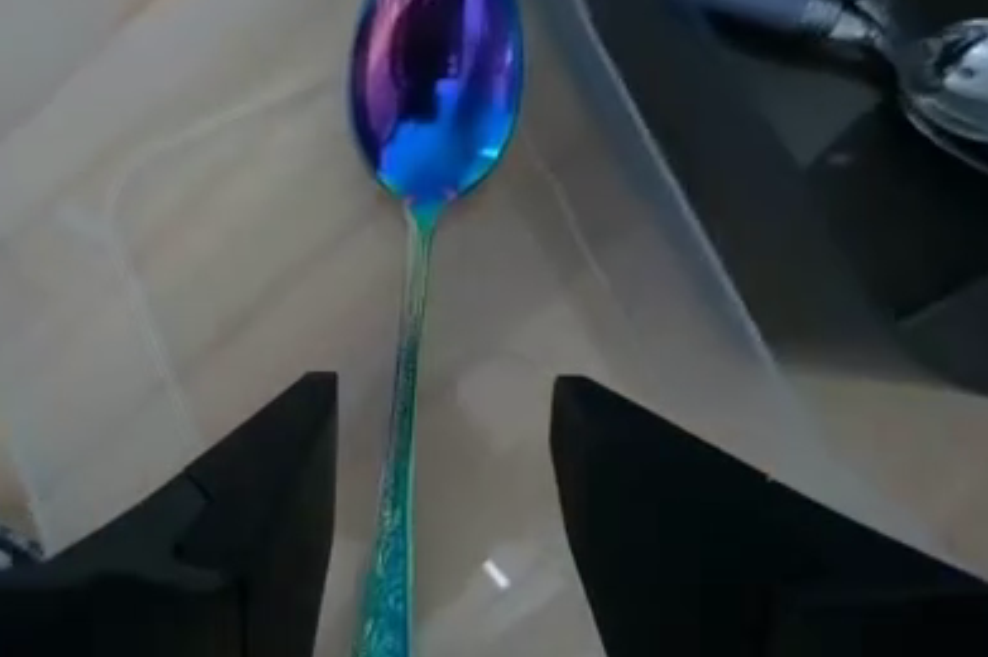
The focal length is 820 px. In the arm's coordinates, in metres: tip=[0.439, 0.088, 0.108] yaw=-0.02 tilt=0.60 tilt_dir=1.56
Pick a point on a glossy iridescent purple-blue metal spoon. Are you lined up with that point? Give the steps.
Glossy iridescent purple-blue metal spoon: pixel (435, 41)
Spot straight below the gripper: (426, 450)
Gap right in the picture: about 0.001 m
Gap up in the picture: about 0.089 m
Picture right, in the arm's axes = (cos(yaw), sin(yaw)) = (cos(-0.02), sin(-0.02)) = (1.000, -0.020)
Picture up, in the arm's axes = (-sin(yaw), cos(yaw)) = (0.020, 1.000)
Move = gap right * picture right + gap up * picture up = 0.001 * (1.000, -0.020) + 0.089 * (0.020, 1.000) = (0.003, 0.089) m
Target = tip + move = (0.439, 0.088) + (0.003, 0.089) = (0.442, 0.177) m
Distance to move = sqrt(0.003^2 + 0.089^2) = 0.089 m
Lined up (within 0.02 m)? 0.089 >= 0.02, so no
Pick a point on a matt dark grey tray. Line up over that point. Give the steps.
Matt dark grey tray: pixel (984, 248)
Spot straight below the gripper: (426, 450)
Gap right in the picture: about 0.145 m
Gap up in the picture: about 0.050 m
Picture right, in the arm's axes = (cos(yaw), sin(yaw)) = (cos(-0.02), sin(-0.02)) = (1.000, -0.020)
Picture up, in the arm's axes = (-sin(yaw), cos(yaw)) = (0.020, 1.000)
Move = gap right * picture right + gap up * picture up = 0.145 * (1.000, -0.020) + 0.050 * (0.020, 1.000) = (0.146, 0.047) m
Target = tip + move = (0.439, 0.088) + (0.146, 0.047) = (0.585, 0.135) m
Distance to move = sqrt(0.146^2 + 0.047^2) = 0.153 m
Already lined up (within 0.02 m)? 0.153 >= 0.02, so no
